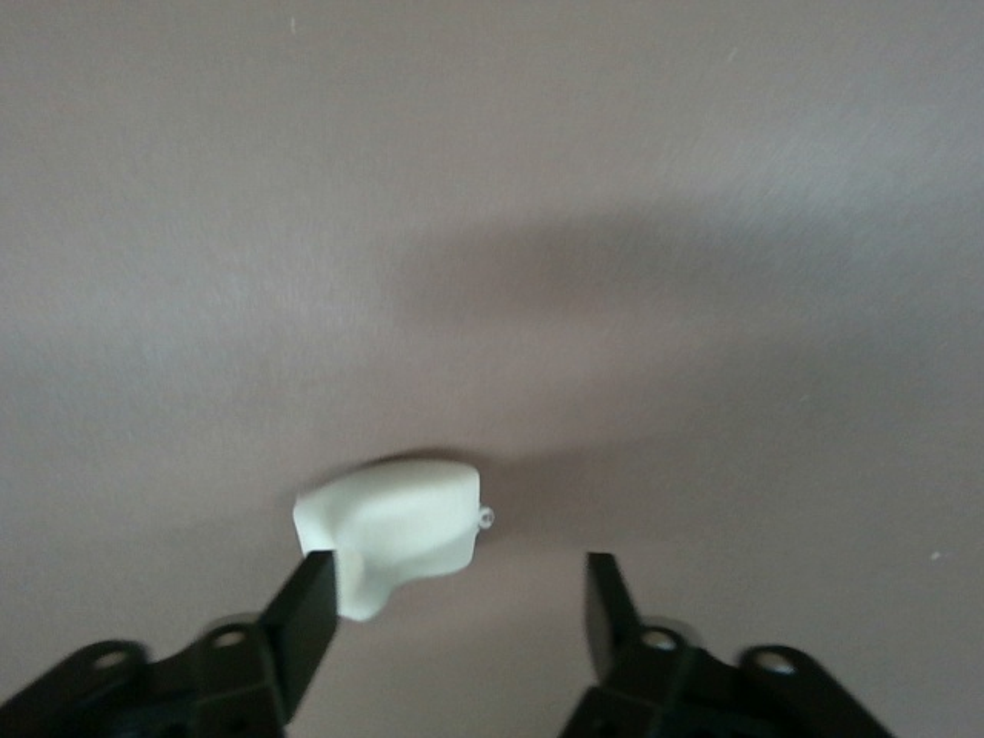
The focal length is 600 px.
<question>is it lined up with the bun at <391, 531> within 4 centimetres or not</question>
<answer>yes</answer>
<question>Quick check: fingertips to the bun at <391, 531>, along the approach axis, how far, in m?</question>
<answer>The forward offset of the bun at <391, 531> from the gripper's fingertips along the tool axis is 0.019 metres.</answer>
